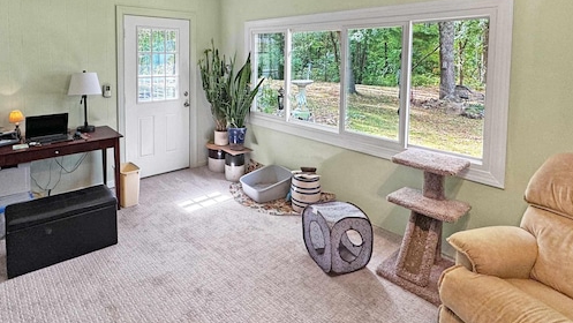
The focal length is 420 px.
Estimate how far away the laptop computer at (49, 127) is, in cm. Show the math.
Endpoints: (25, 130), (68, 126)
True span ≈ 39.3 cm
Apparent span = √((68 − 25)² + (130 − 126)²) = 43 px
Distance from the camera = focal length × true span / apparent span = 420 × 39.3 / 43 = 383.9 cm
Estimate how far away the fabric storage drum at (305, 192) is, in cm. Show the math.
Endpoints: (300, 171), (300, 212)
True span ≈ 39.4 cm
Apparent span = 212 − 171 = 41 px
Distance from the camera = focal length × true span / apparent span = 420 × 39.4 / 41 = 403.6 cm
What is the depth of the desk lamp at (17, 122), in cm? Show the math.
Endpoints: (20, 110), (18, 140)
True span ≈ 26.8 cm
Apparent span = √((20 − 18)² + (140 − 110)²) = 30 px
Distance from the camera = focal length × true span / apparent span = 420 × 26.8 / 30 = 375.2 cm
